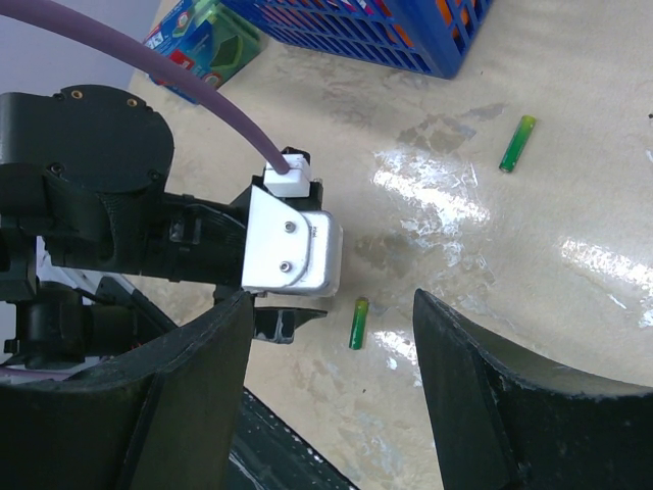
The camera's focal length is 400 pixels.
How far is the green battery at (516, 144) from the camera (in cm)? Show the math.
True span ≈ 4.5 cm
Opposite edges: (504, 171), (531, 116)
Span in pixels = sqrt((531 - 504)^2 + (171 - 116)^2) = 61 px
Depth = focal length * true span / span in pixels = 400 * 4.5 / 61 = 29.5 cm
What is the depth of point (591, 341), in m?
0.266
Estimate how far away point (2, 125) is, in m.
0.158
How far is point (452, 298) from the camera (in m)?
0.319
